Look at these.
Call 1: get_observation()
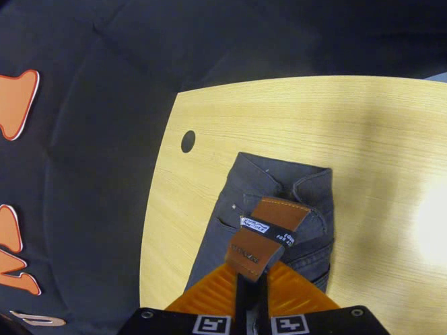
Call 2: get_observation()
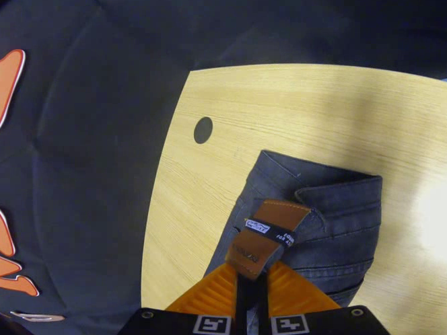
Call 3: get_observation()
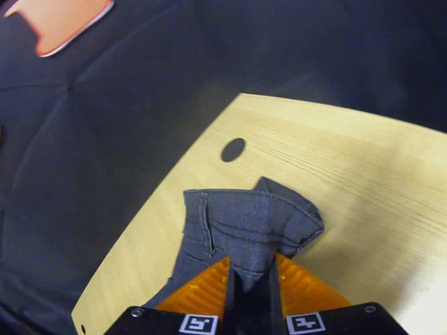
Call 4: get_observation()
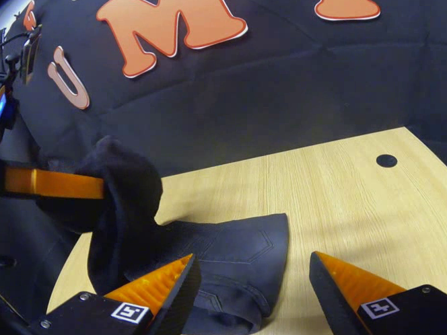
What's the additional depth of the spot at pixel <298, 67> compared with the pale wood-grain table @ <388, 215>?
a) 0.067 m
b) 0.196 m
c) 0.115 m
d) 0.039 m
c) 0.115 m
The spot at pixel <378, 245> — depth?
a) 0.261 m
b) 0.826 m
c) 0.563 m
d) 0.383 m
a) 0.261 m
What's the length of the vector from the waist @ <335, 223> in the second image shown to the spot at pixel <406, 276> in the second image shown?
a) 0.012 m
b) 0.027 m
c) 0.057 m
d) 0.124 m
d) 0.124 m
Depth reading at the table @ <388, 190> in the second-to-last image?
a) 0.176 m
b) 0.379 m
a) 0.176 m
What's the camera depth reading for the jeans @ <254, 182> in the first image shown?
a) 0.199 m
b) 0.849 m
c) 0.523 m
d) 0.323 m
d) 0.323 m
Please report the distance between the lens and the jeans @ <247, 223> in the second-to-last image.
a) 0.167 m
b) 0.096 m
a) 0.167 m
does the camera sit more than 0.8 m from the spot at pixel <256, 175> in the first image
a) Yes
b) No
b) No
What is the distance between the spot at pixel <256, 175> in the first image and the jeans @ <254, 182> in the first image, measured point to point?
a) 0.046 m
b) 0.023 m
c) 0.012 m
c) 0.012 m
